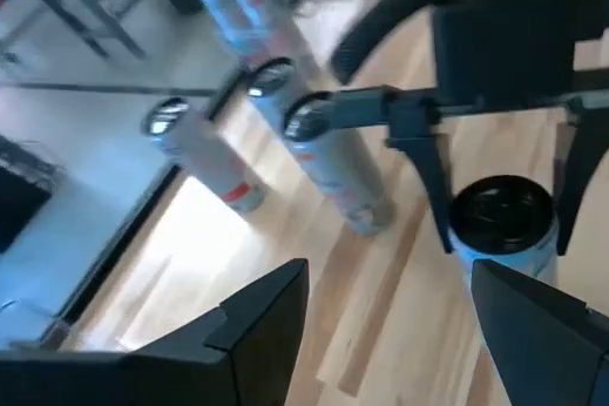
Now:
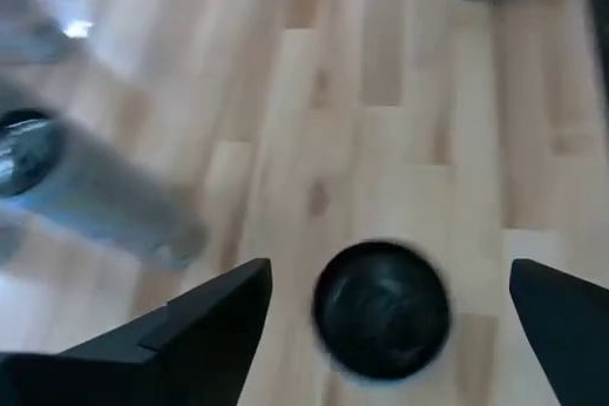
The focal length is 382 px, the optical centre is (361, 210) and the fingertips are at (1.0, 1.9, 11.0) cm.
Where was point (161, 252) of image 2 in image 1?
[363, 215]
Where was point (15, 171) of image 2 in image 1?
[305, 129]
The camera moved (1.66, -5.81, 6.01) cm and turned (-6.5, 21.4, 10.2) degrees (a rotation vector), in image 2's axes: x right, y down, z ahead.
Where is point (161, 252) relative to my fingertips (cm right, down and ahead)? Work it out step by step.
In image 1: (363, 215)
Lens distortion: small
Corrected for the turn = (363, 215) rotated by (6.5, -21.4, -10.2) degrees = (211, 183)
Disparity in y = 183 - 252 = -69 px
Pixels from centre = 183 - 210 = -27 px
Depth = (focal length × move down - pixels from centre × move ahead) / disparity = (382 × (-5.81) - (-27) × 6.01) / (-69) = (-2219.42 - (-162.27)) / (-69) = -2057.15 / (-69) = 29.8 cm
Right of the camera = (x - centre x) × depth / focal length = (161 - 361) × 29.8 / 382 = -15.6 cm
Down from the camera = (y - centre y) × depth / focal length = (252 - 210) × 29.8 / 382 = 3.3 cm
From the fingertips = (right, down, depth) - fingertips = (-15.6, 3.3, 29.8) - (1.0, 1.9, 11.0) = (-16.6, 1.4, 18.8) cm
If I closed now, would that point be between the fingertips? no
